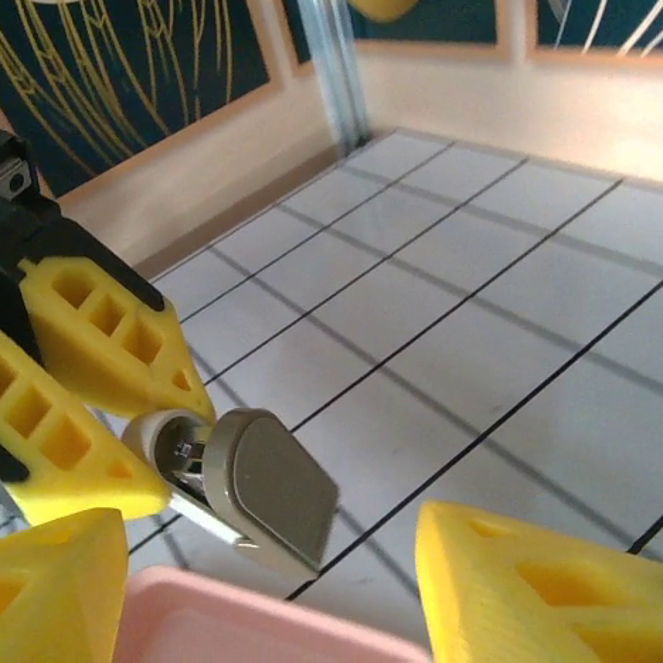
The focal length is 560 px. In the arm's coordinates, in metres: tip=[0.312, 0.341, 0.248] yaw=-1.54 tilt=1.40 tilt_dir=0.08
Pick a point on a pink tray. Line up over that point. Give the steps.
Pink tray: at (182, 616)
Going straight down, the gripper lands: below the picture
Offset right in the picture ≈ -0.120 m
Offset up in the picture ≈ 0.109 m
Picture right, in the arm's axes = (cos(yaw), sin(yaw)) = (cos(-1.54), sin(-1.54)) = (0.031, -1.000)
Picture up, in the arm's axes = (-sin(yaw), cos(yaw)) = (1.000, 0.031)
Move = offset right * picture right + offset up * picture up = -0.120 * (0.031, -1.000) + 0.109 * (1.000, 0.031) = (0.105, 0.123) m
Goal = tip + move = (0.312, 0.341) + (0.105, 0.123) = (0.417, 0.464) m
Distance to move = sqrt(0.105^2 + 0.123^2) = 0.162 m
Lined up already (within 0.02 m)? 0.162 >= 0.02, so no
